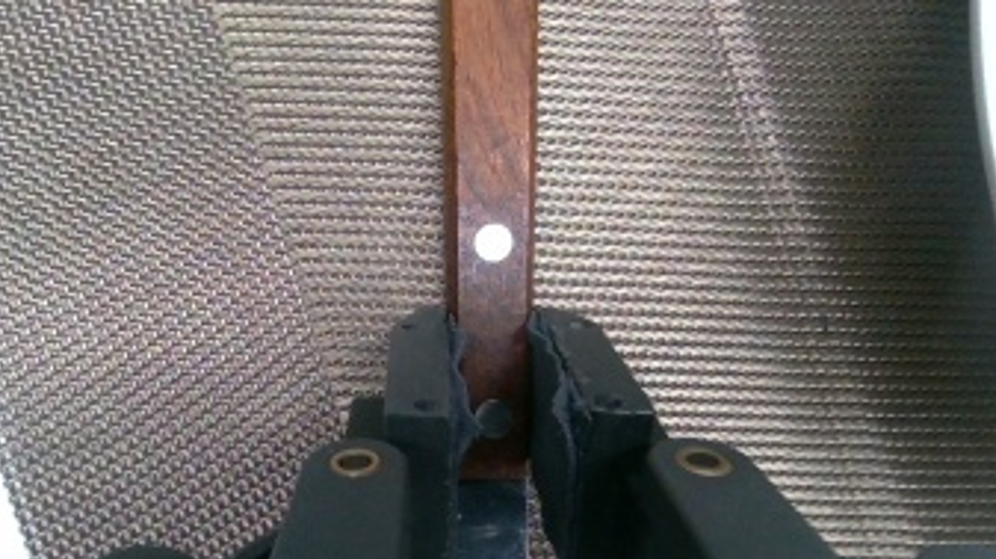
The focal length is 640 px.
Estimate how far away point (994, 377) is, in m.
0.12
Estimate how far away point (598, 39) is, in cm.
11.4
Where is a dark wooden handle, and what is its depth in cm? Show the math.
Position in the image: (506, 199)
Opposite edges: (447, 239), (530, 239)
Span in the image = 530 - 447 = 83 px
True span ~ 1.2 cm
Distance from the camera = focal length * true span / span in the image = 640 * 1.2 / 83 = 9.3 cm
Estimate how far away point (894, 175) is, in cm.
11.6
